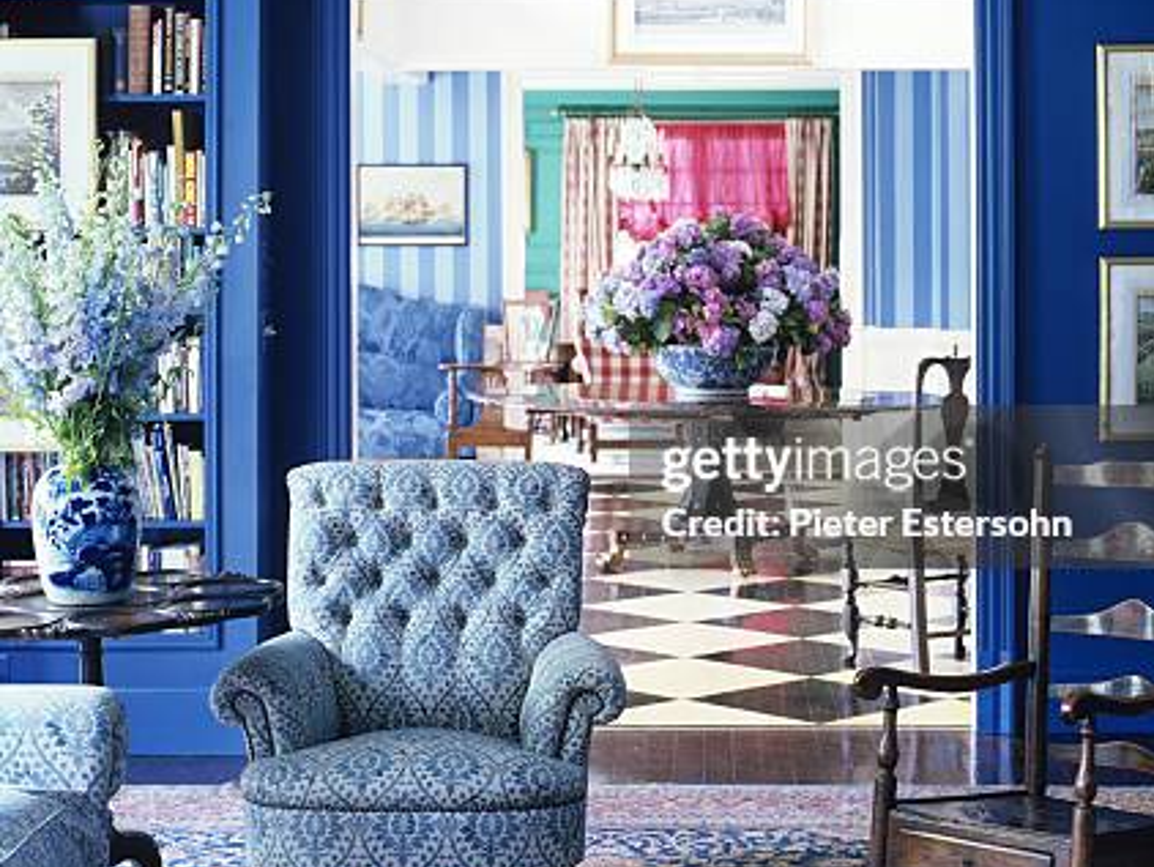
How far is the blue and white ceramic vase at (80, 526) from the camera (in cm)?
502.3
